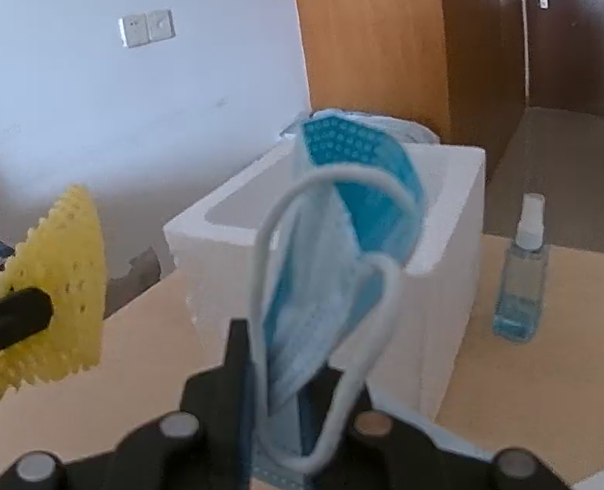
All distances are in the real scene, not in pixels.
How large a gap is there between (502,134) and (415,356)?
269.2 cm

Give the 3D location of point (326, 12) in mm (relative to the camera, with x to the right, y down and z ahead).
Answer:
(100, -863, 1606)

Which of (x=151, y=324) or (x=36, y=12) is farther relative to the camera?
(x=36, y=12)

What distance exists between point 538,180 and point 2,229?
2.44 metres

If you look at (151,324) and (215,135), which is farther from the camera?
(215,135)

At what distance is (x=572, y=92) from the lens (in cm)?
324.5

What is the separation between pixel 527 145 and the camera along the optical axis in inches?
108.77

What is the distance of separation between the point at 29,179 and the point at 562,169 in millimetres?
2579

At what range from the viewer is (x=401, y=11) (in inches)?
57.49

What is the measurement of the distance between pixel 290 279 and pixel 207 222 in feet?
0.67

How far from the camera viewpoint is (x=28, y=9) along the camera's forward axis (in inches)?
32.93

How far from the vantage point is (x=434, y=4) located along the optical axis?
1.39 meters

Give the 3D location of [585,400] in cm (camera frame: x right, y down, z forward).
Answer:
(21.8, 12.2, 30.0)

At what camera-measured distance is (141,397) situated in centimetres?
37.0

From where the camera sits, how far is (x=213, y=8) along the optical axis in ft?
4.29

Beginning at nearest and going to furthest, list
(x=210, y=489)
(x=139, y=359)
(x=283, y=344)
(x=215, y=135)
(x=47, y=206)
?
(x=210, y=489) → (x=283, y=344) → (x=139, y=359) → (x=47, y=206) → (x=215, y=135)

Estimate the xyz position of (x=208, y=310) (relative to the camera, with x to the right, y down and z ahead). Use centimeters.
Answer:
(-6.1, 4.4, 30.4)

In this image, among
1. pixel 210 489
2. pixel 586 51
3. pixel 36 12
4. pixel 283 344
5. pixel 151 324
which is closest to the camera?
pixel 210 489

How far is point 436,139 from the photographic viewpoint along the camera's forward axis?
1.56 m

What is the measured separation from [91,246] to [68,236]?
12 millimetres

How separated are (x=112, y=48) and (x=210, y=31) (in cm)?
36.8

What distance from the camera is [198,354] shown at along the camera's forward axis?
416 mm

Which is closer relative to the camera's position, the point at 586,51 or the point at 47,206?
the point at 47,206
